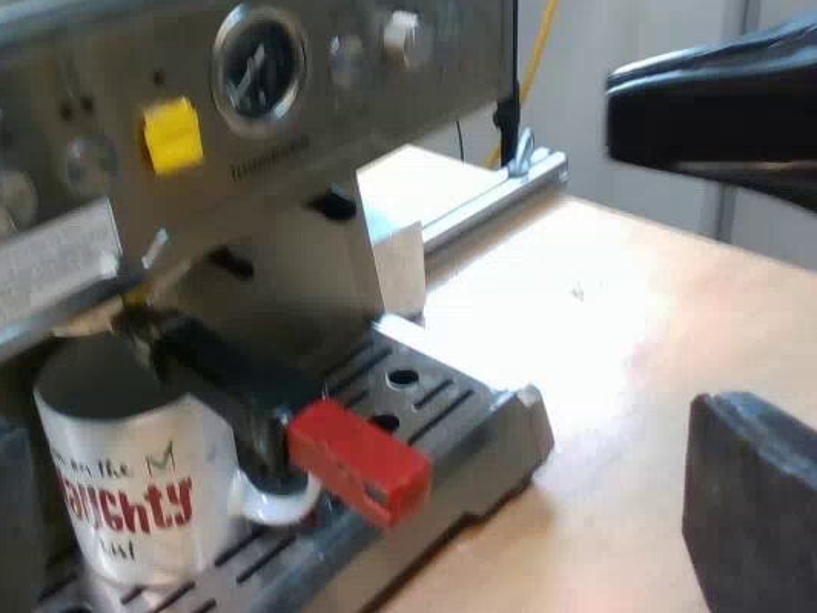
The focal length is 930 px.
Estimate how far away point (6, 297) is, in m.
0.288
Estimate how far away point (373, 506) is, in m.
0.276
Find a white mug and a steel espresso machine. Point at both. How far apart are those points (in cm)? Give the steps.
White mug: pixel (160, 497), depth: about 40.0 cm
Steel espresso machine: pixel (108, 125), depth: about 29.4 cm
Offset across the image: about 14.3 cm
Depth offset = 40.0 - 29.4 = 10.6 cm
Total distance = sqrt(offset across the image^2 + depth offset^2) = sqrt(14.3^2 + 10.6^2) = 17.8 cm
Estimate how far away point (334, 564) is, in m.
0.432
